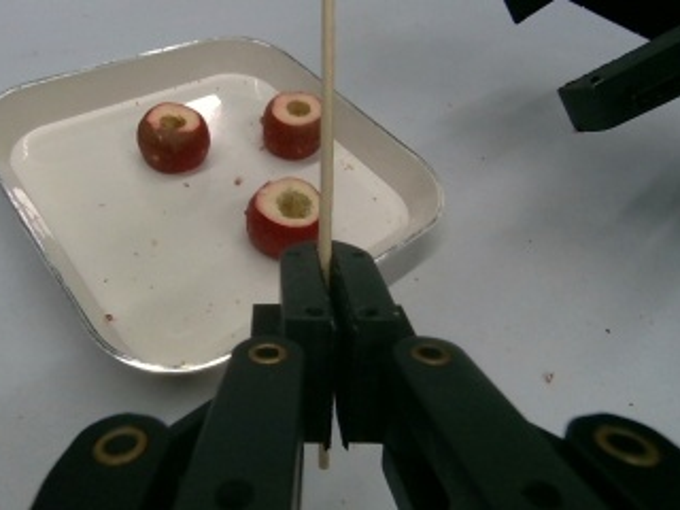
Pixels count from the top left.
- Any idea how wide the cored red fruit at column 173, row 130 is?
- Roughly 3 cm
